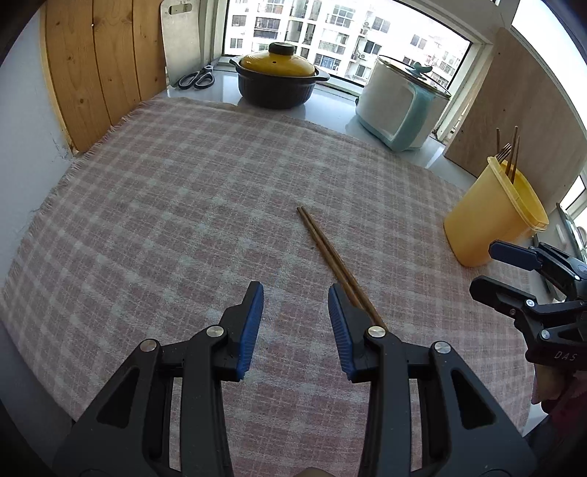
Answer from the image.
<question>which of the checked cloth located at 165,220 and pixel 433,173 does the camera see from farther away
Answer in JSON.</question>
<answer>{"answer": "pixel 433,173"}</answer>
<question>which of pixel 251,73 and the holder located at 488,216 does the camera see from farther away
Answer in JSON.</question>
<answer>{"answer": "pixel 251,73"}</answer>
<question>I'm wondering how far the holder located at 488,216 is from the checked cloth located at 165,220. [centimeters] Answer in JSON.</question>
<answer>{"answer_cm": 39.1}</answer>
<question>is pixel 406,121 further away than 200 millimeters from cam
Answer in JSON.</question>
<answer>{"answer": true}</answer>
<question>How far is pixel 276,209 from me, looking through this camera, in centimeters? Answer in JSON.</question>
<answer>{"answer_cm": 25.9}</answer>
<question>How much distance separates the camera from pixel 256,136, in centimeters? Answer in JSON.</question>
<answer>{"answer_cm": 32.4}</answer>
